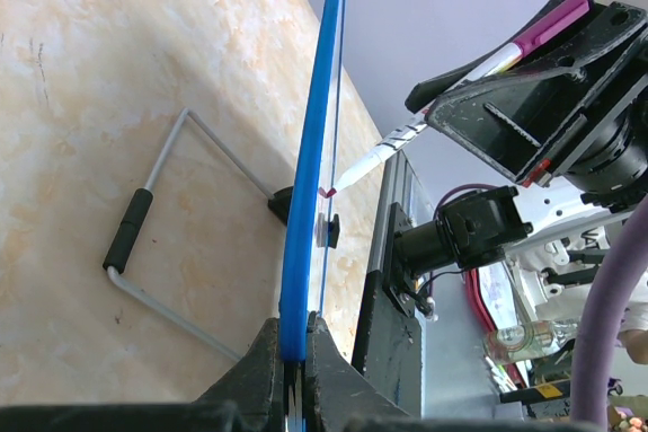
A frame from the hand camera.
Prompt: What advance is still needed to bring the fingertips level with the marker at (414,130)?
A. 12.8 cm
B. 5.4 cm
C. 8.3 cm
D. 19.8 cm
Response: A. 12.8 cm

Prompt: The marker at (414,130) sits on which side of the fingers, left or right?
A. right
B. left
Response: A. right

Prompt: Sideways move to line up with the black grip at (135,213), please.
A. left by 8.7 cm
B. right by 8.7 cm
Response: A. left by 8.7 cm

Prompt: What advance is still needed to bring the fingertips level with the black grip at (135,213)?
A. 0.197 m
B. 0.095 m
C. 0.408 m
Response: B. 0.095 m

